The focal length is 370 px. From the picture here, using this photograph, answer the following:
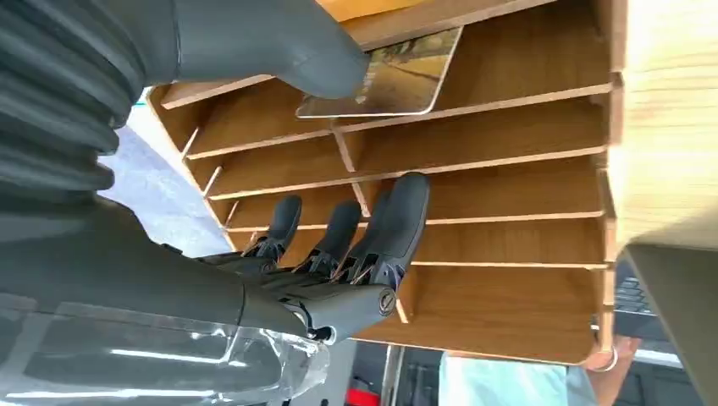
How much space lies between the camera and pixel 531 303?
21.7cm

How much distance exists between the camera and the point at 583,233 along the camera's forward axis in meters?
0.182

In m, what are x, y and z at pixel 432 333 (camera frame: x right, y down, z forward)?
(0.046, 0.081, 0.231)

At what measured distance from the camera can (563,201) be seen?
159mm

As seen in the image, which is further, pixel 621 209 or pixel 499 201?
pixel 621 209

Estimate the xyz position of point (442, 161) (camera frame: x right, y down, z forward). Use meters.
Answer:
(0.036, -0.019, 0.159)

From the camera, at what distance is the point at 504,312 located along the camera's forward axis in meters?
0.220

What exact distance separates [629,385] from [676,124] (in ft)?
12.743

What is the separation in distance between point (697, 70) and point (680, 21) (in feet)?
0.108

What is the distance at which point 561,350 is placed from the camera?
198 millimetres

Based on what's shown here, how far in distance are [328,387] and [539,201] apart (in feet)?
3.234

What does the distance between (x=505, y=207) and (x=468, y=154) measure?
3.4 centimetres

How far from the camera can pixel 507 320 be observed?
0.217m

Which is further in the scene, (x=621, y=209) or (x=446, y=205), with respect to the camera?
(x=621, y=209)

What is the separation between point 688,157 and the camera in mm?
232

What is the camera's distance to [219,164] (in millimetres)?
224

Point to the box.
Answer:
[508,181]

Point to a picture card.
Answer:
(405, 79)
